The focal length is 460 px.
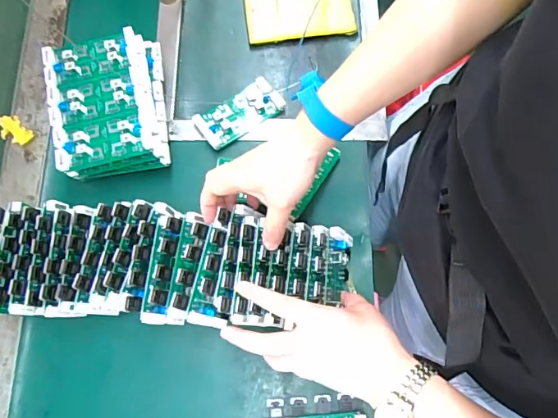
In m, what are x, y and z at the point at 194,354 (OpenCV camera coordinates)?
(-0.094, 0.160, 0.506)

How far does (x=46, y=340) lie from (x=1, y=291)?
0.086 meters

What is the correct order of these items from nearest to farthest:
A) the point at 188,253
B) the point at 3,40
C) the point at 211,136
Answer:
the point at 188,253
the point at 211,136
the point at 3,40

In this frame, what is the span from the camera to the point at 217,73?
0.600m

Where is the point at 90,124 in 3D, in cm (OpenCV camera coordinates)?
(-21.3, -9.5, 51.9)

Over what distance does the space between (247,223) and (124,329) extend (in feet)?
0.619

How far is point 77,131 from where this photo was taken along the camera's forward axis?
509 millimetres

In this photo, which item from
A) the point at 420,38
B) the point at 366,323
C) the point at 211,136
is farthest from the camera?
the point at 211,136

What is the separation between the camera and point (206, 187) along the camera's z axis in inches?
18.00

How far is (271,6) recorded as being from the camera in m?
0.614

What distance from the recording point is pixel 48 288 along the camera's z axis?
1.445ft

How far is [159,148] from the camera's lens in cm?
51.5

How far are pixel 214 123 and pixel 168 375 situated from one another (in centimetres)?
29.8

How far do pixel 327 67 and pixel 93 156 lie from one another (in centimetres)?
31.5

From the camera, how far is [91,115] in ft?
1.717

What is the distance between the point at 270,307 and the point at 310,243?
89 millimetres

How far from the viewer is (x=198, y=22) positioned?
624 millimetres

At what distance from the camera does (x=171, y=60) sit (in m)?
0.590

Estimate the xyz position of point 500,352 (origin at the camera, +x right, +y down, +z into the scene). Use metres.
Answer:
(0.160, 0.103, 0.330)

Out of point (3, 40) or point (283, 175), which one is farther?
point (3, 40)

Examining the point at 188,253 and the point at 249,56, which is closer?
the point at 188,253

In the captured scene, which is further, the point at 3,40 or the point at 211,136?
the point at 3,40

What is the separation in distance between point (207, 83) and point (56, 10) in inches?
9.10
